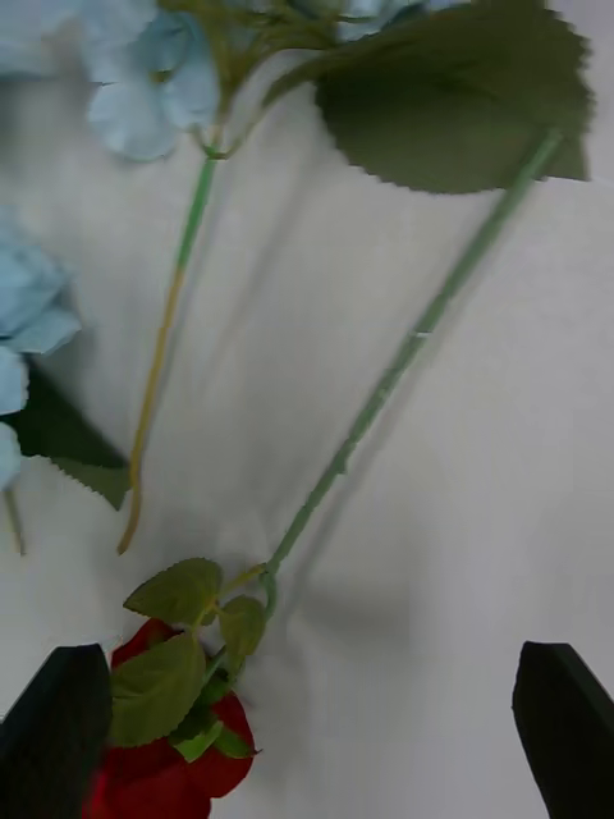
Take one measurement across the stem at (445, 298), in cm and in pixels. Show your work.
Real span ≈ 20.9 cm
Endpoints: (266, 568), (557, 130)
Span in pixels = √((557 - 266)² + (568 - 130)²) = 526 px
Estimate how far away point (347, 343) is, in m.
0.203
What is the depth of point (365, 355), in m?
0.201
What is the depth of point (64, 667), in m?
0.088
